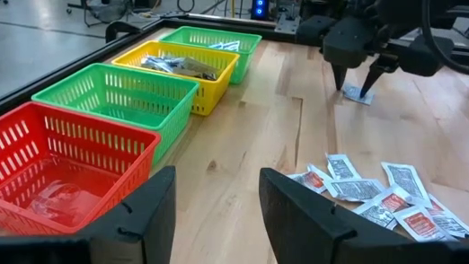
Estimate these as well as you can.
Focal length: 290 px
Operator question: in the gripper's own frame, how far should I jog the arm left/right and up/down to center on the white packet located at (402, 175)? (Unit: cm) 21.7 centimeters to the right, 10.0 centimeters down
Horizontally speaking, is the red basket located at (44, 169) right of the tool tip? nope
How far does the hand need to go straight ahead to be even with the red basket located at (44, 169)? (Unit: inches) 7.1 inches
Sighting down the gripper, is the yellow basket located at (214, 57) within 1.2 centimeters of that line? nope
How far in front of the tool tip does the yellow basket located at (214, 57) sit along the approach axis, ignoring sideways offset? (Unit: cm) 39.6 centimeters
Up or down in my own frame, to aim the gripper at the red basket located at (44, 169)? down
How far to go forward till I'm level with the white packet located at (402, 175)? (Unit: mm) 184 millimeters
